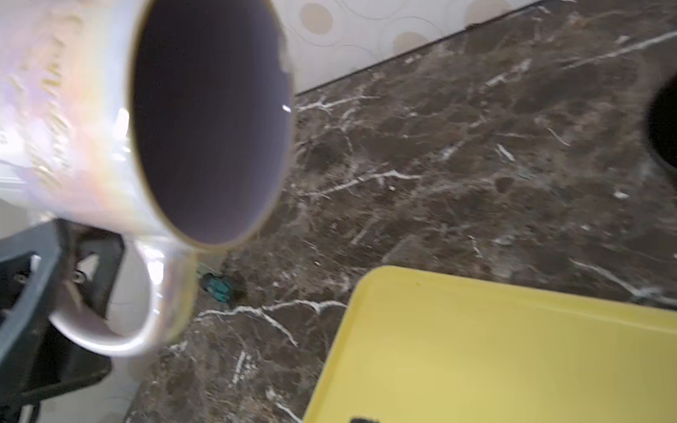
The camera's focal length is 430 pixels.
Please determine how far apart pixel (230, 239) and pixel (426, 307) are. (in cm) -> 29.4 centimetres
Is pixel (637, 321) farther from the camera than pixel (426, 307), or is it the other way around? -> pixel (426, 307)
Pick the farther one: pixel (498, 93) or pixel (584, 399). -> pixel (498, 93)
Does pixel (393, 57) sit beyond the 200 centimetres mark from the camera? -> no
Checking: how far is pixel (118, 17) from pixel (637, 321) (cm)? -> 33.7 centimetres
For this photo, is pixel (230, 239) or pixel (118, 17) closer to the camera? -> pixel (118, 17)
Report the point-to-point distance between pixel (584, 399) and pixel (393, 57). (in cm) -> 49.1 centimetres
